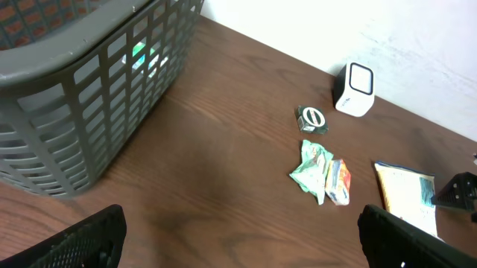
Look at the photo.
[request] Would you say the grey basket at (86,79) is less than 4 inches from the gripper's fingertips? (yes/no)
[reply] No
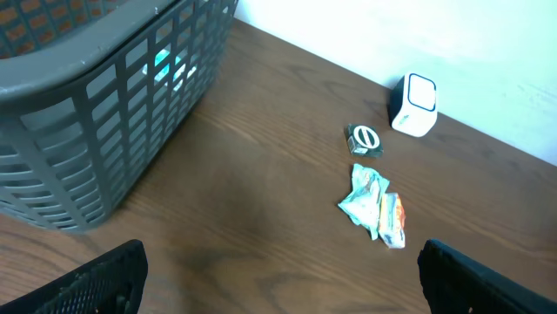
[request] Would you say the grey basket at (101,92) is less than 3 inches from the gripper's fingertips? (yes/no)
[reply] No
